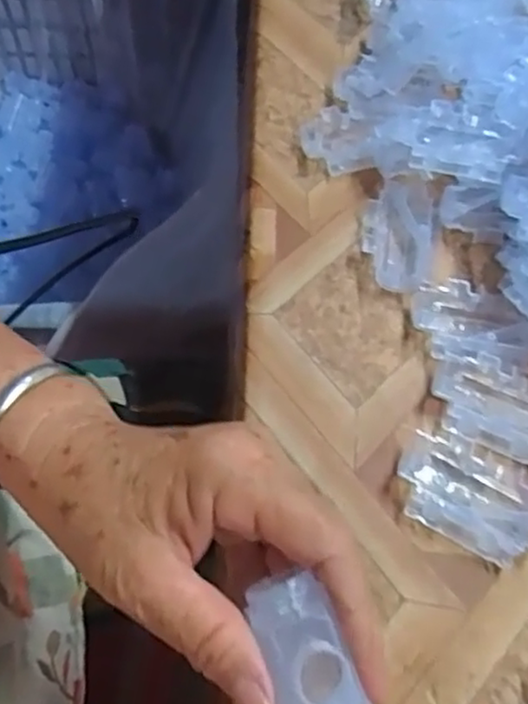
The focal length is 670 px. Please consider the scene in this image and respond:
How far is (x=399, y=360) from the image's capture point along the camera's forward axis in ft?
1.21

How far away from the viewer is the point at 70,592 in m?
0.40

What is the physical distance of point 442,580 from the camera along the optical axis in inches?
12.98

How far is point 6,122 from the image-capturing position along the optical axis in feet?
3.61

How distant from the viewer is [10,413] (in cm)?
27.0

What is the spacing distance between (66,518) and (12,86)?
115.3cm

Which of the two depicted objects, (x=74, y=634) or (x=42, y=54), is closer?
(x=74, y=634)

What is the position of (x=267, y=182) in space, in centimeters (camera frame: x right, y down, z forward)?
(0.1, -10.7, 40.5)

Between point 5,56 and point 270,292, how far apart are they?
3.341 ft

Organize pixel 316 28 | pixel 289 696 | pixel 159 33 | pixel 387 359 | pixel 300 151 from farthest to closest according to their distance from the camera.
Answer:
pixel 159 33, pixel 316 28, pixel 300 151, pixel 387 359, pixel 289 696

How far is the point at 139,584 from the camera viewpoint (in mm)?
234

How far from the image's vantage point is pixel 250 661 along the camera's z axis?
0.766 ft

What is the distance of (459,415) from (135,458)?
0.18 m

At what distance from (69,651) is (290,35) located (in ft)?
1.36

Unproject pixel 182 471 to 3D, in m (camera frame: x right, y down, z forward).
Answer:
(-0.029, 0.039, 0.239)

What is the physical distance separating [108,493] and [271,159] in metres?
0.25

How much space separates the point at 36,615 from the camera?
14.61 inches

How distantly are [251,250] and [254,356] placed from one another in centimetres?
6.5

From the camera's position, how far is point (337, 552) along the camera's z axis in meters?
0.24

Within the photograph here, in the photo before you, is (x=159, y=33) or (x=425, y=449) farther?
(x=159, y=33)

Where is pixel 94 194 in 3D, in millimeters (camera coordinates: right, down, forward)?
(-288, -268, 1082)

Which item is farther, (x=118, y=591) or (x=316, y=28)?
(x=316, y=28)

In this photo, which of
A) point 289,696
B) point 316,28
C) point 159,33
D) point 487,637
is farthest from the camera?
point 159,33
